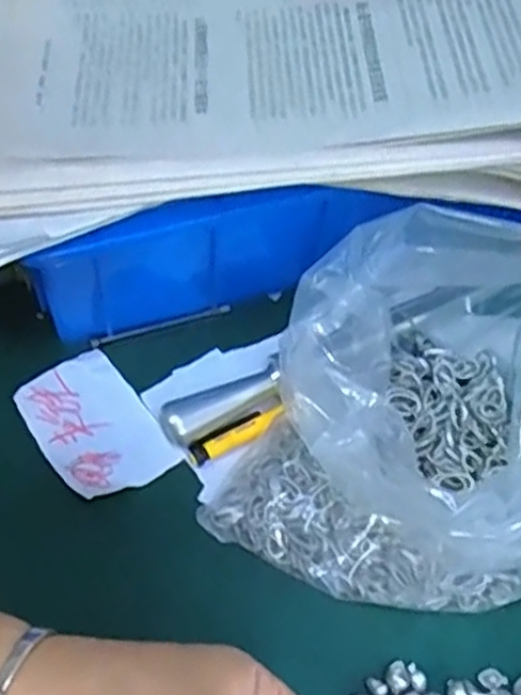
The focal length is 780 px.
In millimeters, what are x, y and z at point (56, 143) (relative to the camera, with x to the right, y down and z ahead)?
(-83, -82, 321)

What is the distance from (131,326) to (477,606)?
21.2 centimetres

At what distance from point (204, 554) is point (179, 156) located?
0.170 metres

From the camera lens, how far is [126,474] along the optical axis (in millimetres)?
352

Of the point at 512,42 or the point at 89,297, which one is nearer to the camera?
the point at 512,42

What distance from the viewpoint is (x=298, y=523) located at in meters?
0.334

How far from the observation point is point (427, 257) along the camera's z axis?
1.181ft

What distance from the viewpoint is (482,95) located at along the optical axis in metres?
0.330

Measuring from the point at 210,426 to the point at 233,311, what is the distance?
0.246 ft

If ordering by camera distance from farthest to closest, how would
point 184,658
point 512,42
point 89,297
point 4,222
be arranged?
1. point 89,297
2. point 512,42
3. point 4,222
4. point 184,658

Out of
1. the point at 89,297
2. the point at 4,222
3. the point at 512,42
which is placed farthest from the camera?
the point at 89,297

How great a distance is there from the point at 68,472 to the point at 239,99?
180mm

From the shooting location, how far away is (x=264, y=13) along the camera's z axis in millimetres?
370

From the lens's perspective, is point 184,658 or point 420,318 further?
point 420,318

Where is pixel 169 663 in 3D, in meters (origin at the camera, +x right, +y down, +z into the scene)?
(-0.030, 0.102, 0.241)

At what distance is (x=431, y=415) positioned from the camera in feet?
1.129

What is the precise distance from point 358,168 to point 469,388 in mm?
114

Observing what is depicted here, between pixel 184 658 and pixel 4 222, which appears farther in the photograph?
pixel 4 222

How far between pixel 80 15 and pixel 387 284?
18.7 centimetres

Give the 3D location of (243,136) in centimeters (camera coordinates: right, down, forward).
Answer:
(-0.7, -8.5, 32.7)

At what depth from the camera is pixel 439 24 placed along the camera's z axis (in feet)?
1.173

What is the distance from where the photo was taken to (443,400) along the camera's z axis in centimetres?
35.1

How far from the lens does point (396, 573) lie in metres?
0.325
